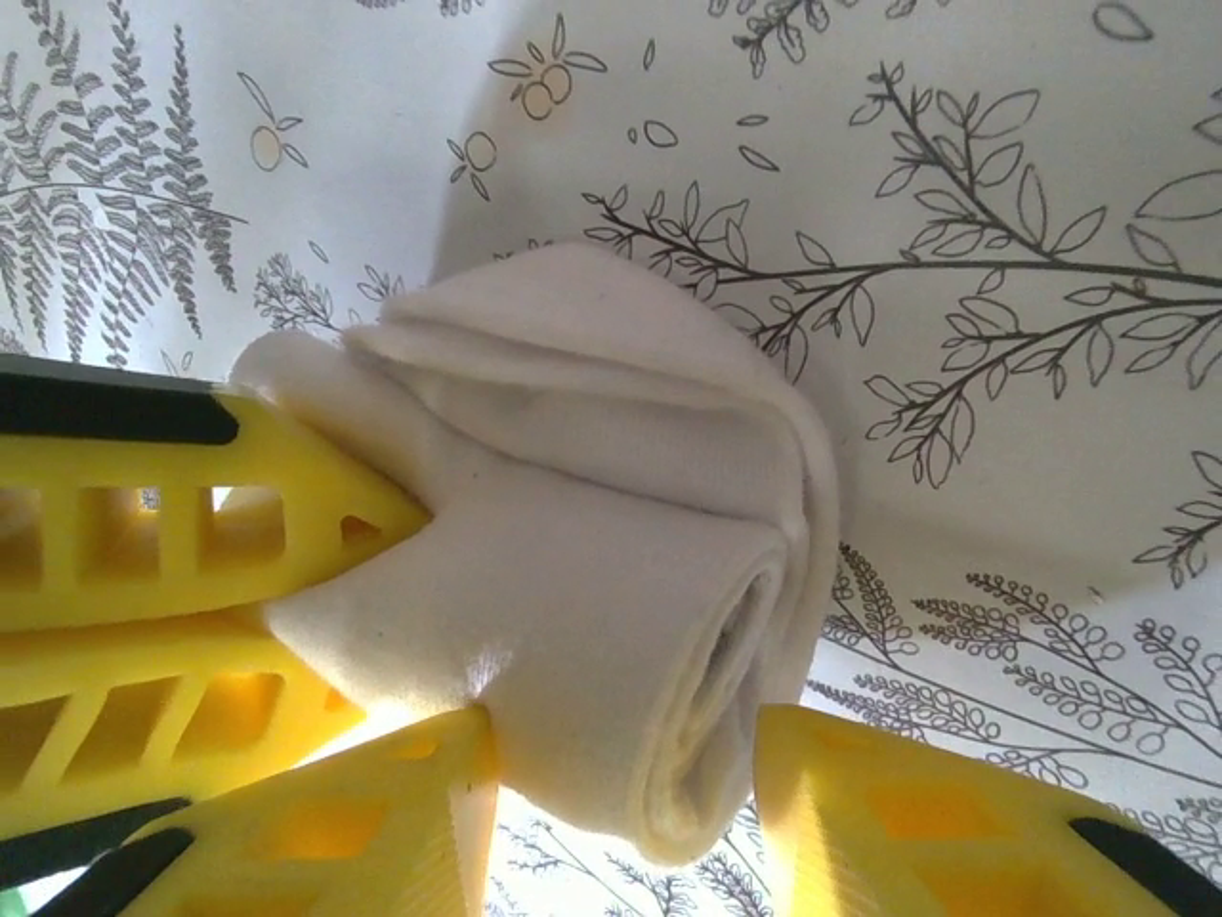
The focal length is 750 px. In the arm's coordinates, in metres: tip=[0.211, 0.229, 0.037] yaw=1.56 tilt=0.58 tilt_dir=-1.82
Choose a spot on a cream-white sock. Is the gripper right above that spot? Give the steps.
Cream-white sock: at (573, 554)
Where the gripper would land: (626, 742)
Error right in the picture ≈ -0.007 m
Error up in the picture ≈ 0.025 m
Picture right, in the arm's axes = (cos(yaw), sin(yaw)) = (cos(1.56), sin(1.56)) = (0.011, 1.000)
Picture up, in the arm's axes = (-sin(yaw), cos(yaw)) = (-1.000, 0.011)
Move = error right × picture right + error up × picture up = -0.007 × (0.011, 1.000) + 0.025 × (-1.000, 0.011) = (-0.025, -0.007) m
Target = tip + move = (0.211, 0.229) + (-0.025, -0.007) = (0.186, 0.222) m
Distance to move = √((-0.025)² + (-0.007)²) = 0.026 m
Lined up (within 0.02 m)? 0.026 ≥ 0.02, so no
